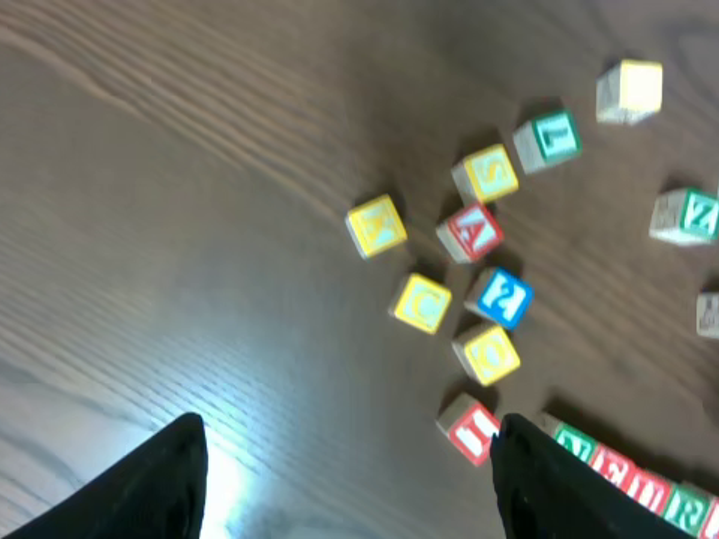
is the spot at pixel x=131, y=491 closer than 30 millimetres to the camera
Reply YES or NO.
NO
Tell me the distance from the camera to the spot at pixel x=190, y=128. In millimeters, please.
337 millimetres
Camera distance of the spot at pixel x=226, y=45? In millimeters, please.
341 millimetres
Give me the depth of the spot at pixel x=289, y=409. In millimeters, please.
337 millimetres
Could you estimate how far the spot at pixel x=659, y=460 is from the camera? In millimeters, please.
363 millimetres
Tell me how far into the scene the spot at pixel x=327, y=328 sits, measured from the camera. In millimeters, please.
342 millimetres
